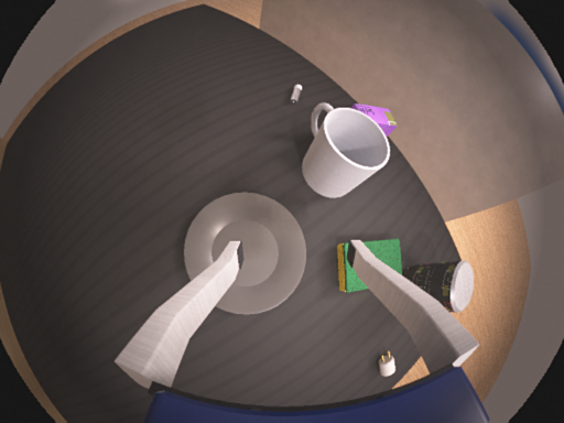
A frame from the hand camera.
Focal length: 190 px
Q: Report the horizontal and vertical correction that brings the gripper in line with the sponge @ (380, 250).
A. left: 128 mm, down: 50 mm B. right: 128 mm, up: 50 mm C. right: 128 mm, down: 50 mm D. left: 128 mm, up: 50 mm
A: C. right: 128 mm, down: 50 mm
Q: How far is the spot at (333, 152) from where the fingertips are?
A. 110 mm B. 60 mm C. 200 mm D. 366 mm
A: A. 110 mm
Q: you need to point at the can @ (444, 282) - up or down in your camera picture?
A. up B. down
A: B. down
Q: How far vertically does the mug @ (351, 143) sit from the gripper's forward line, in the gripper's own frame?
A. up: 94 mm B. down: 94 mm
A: A. up: 94 mm
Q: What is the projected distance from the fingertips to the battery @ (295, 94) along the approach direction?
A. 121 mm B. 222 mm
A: B. 222 mm
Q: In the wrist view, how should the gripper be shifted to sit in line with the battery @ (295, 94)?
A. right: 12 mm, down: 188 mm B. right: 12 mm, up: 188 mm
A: B. right: 12 mm, up: 188 mm
